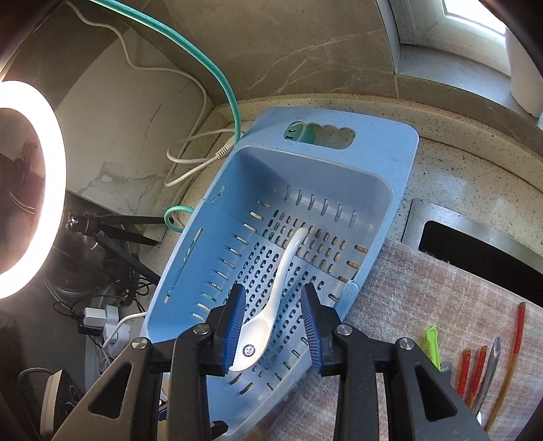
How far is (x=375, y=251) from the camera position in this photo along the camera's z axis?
0.12 meters

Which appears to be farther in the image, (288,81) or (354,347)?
(288,81)

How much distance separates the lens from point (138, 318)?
0.36 meters

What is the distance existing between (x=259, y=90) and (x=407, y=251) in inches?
12.66

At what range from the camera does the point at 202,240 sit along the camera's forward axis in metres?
0.23

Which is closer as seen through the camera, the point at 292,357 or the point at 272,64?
the point at 292,357

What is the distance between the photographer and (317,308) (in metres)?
0.09

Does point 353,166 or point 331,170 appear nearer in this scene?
point 353,166

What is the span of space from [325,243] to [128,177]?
1.117 feet

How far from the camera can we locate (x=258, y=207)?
26.9 centimetres

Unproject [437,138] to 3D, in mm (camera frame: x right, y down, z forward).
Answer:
(208, -124, 183)

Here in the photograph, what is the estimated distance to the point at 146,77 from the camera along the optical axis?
0.775 ft

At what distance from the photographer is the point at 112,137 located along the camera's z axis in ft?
0.80

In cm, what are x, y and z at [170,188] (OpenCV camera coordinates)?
(-19.9, -9.3, 36.4)

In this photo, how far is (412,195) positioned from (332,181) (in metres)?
0.10

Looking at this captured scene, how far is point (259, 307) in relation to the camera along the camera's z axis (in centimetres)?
22.8

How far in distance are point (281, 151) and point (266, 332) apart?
0.594 ft

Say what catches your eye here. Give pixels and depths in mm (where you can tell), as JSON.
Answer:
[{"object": "perforated blue plastic basket", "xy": [390, 159], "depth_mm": 133}, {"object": "speckled tabletop", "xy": [458, 176]}]
